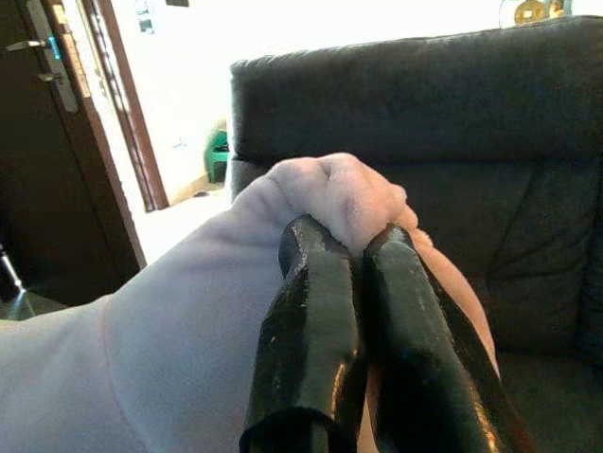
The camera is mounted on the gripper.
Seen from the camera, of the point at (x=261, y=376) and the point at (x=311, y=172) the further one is the point at (x=311, y=172).
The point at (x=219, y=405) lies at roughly 9 centimeters from the camera.
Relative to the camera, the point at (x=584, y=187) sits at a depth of 57 centimeters.
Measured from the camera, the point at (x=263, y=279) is 11 centimeters away.
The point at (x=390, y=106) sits 62 centimeters from the camera.
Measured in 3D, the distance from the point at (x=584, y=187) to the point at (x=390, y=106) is 32 centimeters.
